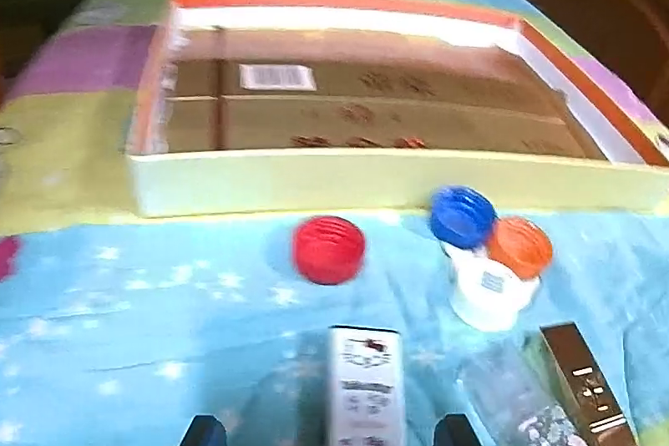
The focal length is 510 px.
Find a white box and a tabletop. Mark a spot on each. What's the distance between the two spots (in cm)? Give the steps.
White box: pixel (367, 443), depth ≈ 15.3 cm
Tabletop: pixel (88, 347), depth ≈ 17.0 cm
Offset across the image ≈ 10.3 cm
Depth offset = 17.0 - 15.3 = 1.7 cm
Straight-line distance = sqrt(offset across the image^2 + depth offset^2) = sqrt(10.3^2 + 1.7^2) = 10.4 cm
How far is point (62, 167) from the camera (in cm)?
23.1
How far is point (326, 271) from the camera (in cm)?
20.1
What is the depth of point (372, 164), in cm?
21.5
